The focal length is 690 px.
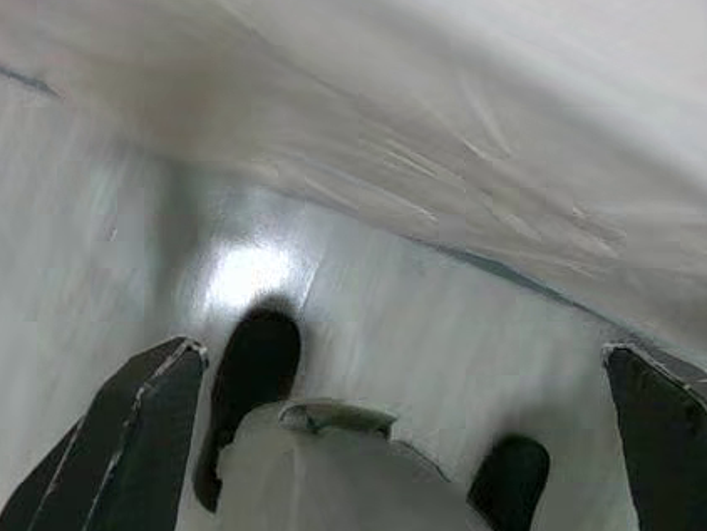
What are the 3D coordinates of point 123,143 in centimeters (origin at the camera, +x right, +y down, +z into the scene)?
(-19.8, -10.5, 59.8)

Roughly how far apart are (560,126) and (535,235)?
0.104 meters

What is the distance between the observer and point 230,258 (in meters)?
0.621

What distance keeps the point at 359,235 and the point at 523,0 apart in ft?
1.437

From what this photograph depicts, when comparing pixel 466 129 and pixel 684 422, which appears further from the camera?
pixel 466 129

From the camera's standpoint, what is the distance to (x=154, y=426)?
0.289 feet

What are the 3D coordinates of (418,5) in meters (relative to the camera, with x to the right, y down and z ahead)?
(0.020, -0.081, 0.216)

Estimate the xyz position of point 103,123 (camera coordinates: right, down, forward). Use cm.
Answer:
(-21.4, -12.2, 59.5)

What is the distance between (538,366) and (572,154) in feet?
1.472

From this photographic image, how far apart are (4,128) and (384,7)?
0.477m

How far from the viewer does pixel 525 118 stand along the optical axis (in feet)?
0.816

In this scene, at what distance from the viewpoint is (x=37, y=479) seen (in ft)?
0.246

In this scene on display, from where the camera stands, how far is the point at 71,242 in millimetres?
599

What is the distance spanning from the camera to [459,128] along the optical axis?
0.269 metres

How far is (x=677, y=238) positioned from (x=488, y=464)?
1.354 ft

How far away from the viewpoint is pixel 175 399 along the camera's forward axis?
9.7 cm

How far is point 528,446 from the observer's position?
0.651m

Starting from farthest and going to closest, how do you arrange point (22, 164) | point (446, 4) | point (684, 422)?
point (22, 164) → point (446, 4) → point (684, 422)

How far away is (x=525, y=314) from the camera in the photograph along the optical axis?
668 mm

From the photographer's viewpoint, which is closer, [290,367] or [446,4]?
[446,4]

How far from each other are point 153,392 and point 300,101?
0.742ft

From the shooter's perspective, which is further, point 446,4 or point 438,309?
point 438,309

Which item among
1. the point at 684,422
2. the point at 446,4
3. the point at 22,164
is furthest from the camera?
the point at 22,164
